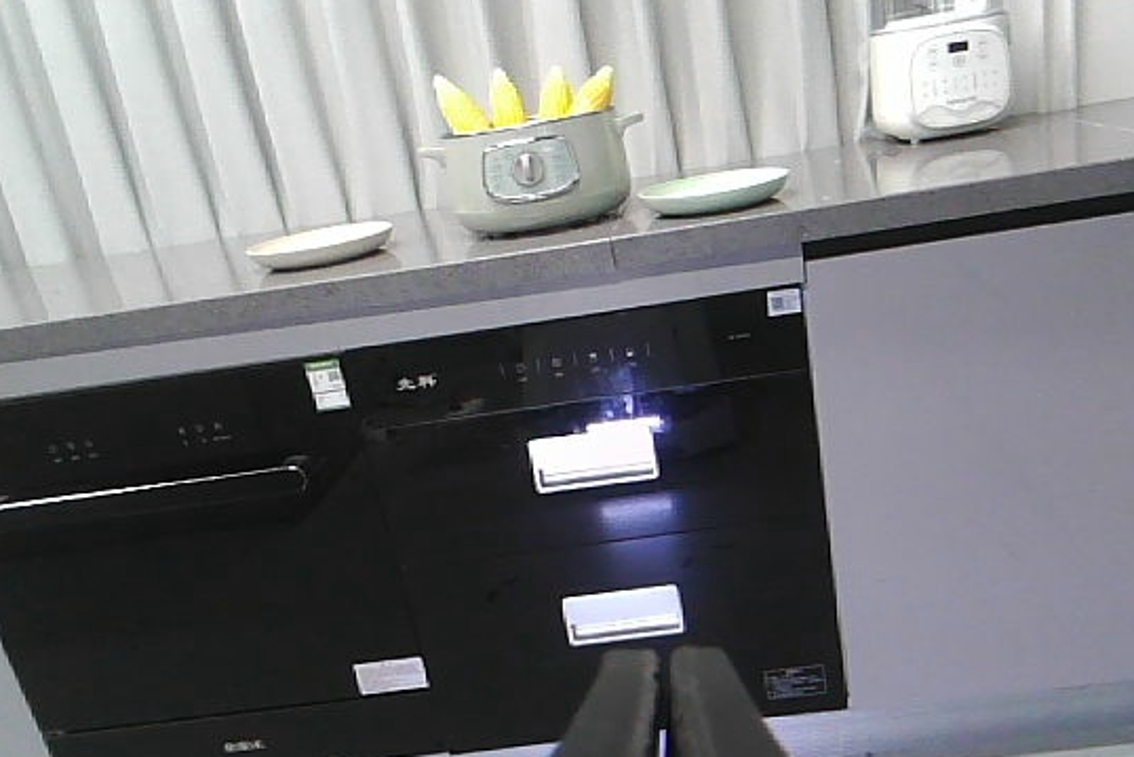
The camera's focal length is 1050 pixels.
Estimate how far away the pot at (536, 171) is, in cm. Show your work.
Physical size ≈ 12.4 cm
Opposite edges: (529, 123), (545, 225)
Apparent size = √((545 - 529)² + (225 - 123)²) = 103 px
Distance = focal length · physical size / apparent size = 1050 · 12.4 / 103 = 126.4 cm
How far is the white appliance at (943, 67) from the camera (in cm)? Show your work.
Physical size ≈ 20.9 cm
Opposite edges: (871, 67), (1010, 67)
Apparent size = 1010 - 871 = 139 px
Distance = focal length · physical size / apparent size = 1050 · 20.9 / 139 = 157.9 cm
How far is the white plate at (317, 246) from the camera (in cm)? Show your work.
Physical size ≈ 18.1 cm
Opposite edges: (253, 260), (391, 232)
Apparent size = √((391 - 253)² + (260 - 232)²) = 141 px
Distance = focal length · physical size / apparent size = 1050 · 18.1 / 141 = 134.8 cm
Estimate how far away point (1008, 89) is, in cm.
158.0
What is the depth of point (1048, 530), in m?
1.391
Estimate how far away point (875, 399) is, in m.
1.327
